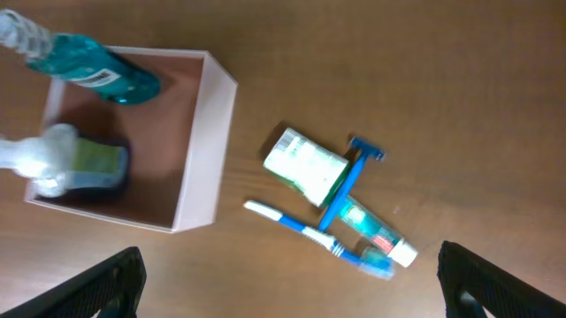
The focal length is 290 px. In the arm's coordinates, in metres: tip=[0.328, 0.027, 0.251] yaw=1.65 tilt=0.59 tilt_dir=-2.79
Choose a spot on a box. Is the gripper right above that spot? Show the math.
Box: pixel (173, 127)
Where the gripper would land: (319, 216)
Error right in the image ≈ -0.201 m
Error up in the image ≈ 0.117 m
Image right, in the arm's axes = (cos(yaw), sin(yaw)) = (cos(1.65), sin(1.65)) = (-0.079, 0.997)
Image up, in the arm's axes = (-sin(yaw), cos(yaw)) = (-0.997, -0.079)
Move = error right · image right + error up · image up = -0.201 · (-0.079, 0.997) + 0.117 · (-0.997, -0.079) = (-0.101, -0.210) m
Goal = tip + move = (0.328, 0.027) + (-0.101, -0.210) = (0.227, -0.183) m
Distance to move = √((-0.101)² + (-0.210)²) = 0.233 m
Lined up (within 0.02 m)? 0.233 ≥ 0.02, so no
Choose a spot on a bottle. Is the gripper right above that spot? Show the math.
Bottle: pixel (67, 56)
Where the gripper would land: (319, 216)
Error right in the image ≈ -0.242 m
Error up in the image ≈ 0.160 m
Image right, in the arm's axes = (cos(yaw), sin(yaw)) = (cos(1.65), sin(1.65)) = (-0.079, 0.997)
Image up, in the arm's axes = (-sin(yaw), cos(yaw)) = (-0.997, -0.079)
Move = error right · image right + error up · image up = -0.242 · (-0.079, 0.997) + 0.160 · (-0.997, -0.079) = (-0.140, -0.254) m
Goal = tip + move = (0.328, 0.027) + (-0.140, -0.254) = (0.188, -0.227) m
Distance to move = √((-0.140)² + (-0.254)²) = 0.290 m
Lined up (within 0.02 m)? 0.290 ≥ 0.02, so no
